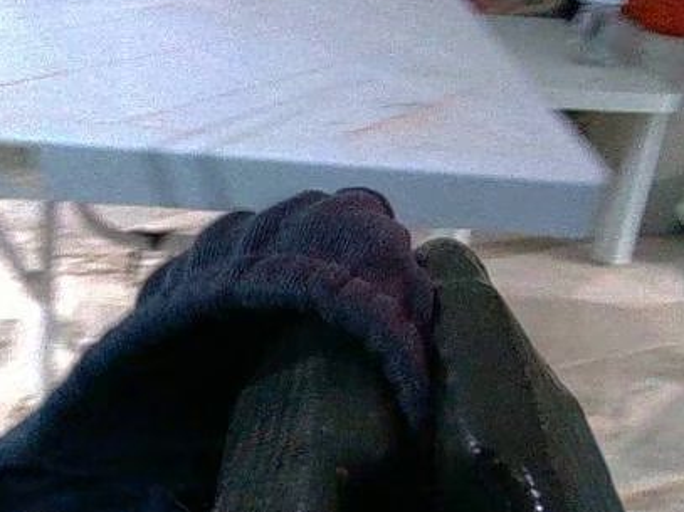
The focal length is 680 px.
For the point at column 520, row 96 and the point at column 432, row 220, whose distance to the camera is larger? the point at column 520, row 96
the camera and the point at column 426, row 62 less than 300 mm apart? no
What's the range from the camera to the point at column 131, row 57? 547 mm
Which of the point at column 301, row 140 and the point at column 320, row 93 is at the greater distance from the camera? the point at column 320, row 93
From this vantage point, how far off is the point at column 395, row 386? 63 mm
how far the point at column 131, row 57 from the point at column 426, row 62 252 mm
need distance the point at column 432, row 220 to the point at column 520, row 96 185 mm
